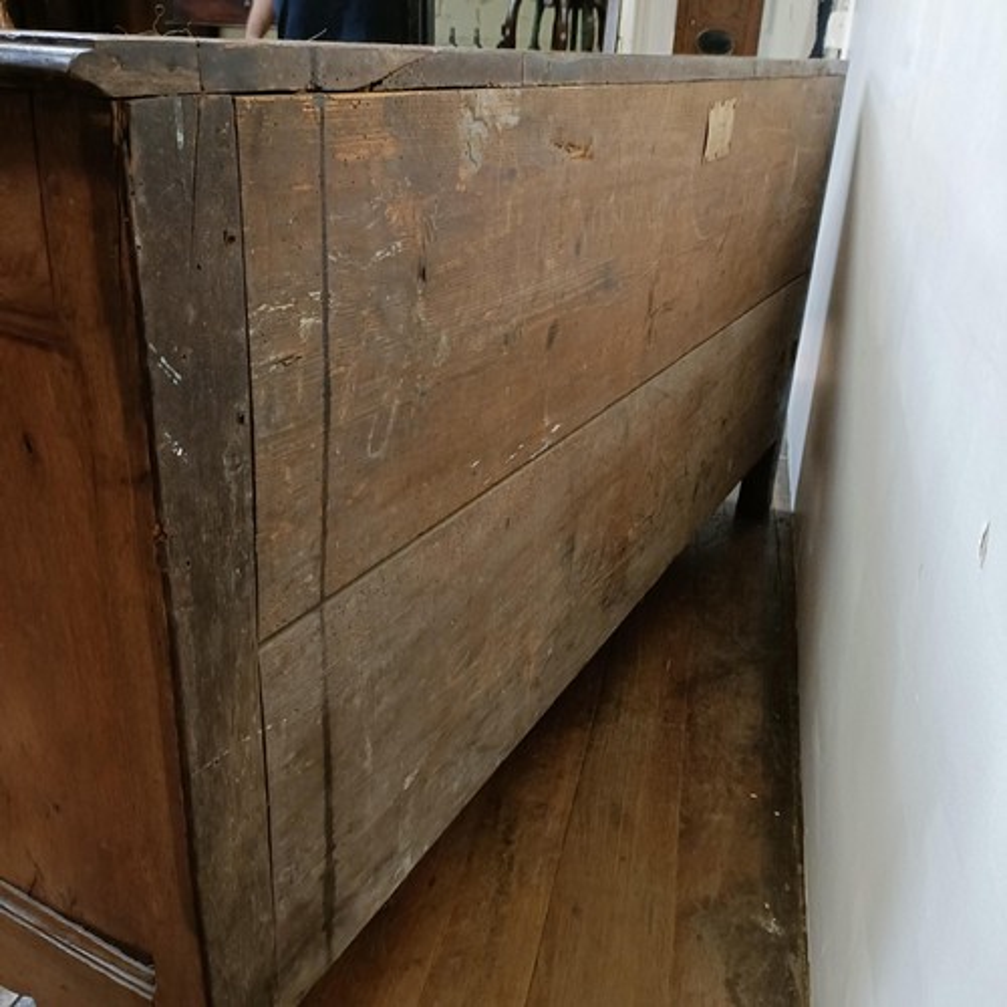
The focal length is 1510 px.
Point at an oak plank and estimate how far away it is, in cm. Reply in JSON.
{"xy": [524, 554], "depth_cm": 155.2}
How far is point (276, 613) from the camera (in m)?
1.21
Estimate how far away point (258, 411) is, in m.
1.15
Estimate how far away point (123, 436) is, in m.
1.08
